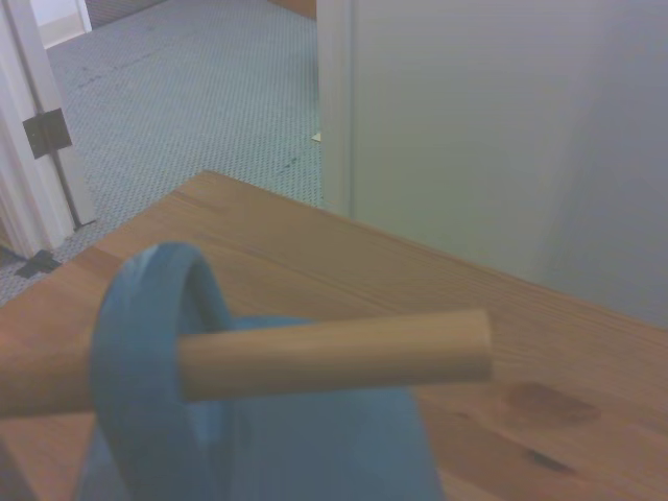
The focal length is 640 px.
Query: Estimate how far from the lens the spot at <522, 165> is.
Result: 68.9 centimeters
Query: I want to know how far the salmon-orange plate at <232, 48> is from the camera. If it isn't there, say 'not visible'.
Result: not visible
Query: Depth to the round pale wooden peg at <334, 353>, please. If it isn't there, say 'not visible'.
Result: 8.9 centimeters
Query: Distance between the spot at <88, 231> and the spot at <136, 49> please
Result: 125.4 centimeters
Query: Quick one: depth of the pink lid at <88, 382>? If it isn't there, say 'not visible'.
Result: not visible
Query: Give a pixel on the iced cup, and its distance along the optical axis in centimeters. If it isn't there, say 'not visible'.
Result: not visible
